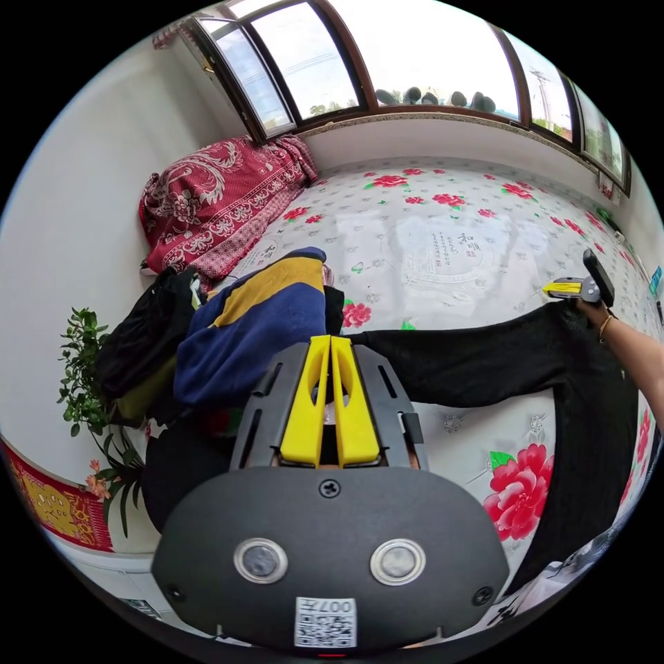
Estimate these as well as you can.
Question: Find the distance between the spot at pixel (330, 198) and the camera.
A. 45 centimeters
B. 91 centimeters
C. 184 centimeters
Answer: B.

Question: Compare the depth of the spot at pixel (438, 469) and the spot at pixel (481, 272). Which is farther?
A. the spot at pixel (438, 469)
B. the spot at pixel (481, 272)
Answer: B.

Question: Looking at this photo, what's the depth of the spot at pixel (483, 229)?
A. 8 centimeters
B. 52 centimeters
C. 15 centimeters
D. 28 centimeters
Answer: B.

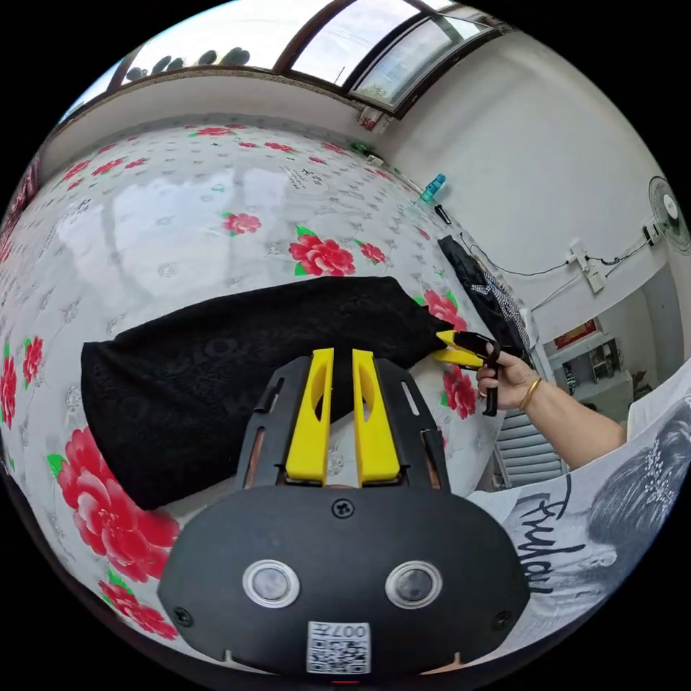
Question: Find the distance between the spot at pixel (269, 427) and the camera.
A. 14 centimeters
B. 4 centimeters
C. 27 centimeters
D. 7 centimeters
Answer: D.

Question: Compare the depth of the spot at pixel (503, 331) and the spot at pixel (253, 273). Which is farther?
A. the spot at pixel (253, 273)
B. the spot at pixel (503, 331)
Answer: B.

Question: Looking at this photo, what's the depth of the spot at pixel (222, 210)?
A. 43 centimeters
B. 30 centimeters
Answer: B.

